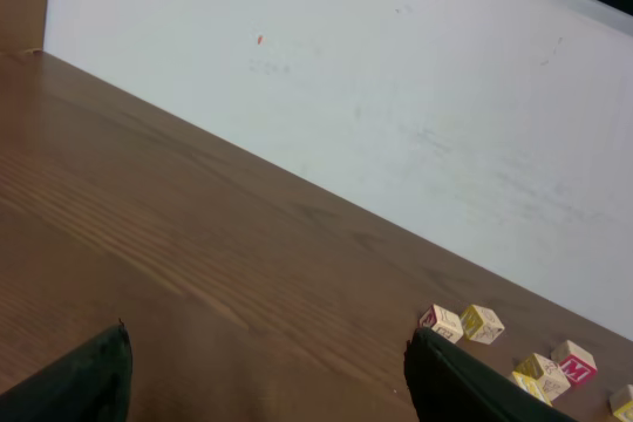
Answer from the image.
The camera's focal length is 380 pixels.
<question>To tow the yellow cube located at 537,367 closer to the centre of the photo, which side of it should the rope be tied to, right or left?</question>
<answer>left</answer>
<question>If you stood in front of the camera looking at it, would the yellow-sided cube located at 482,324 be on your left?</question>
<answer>yes</answer>
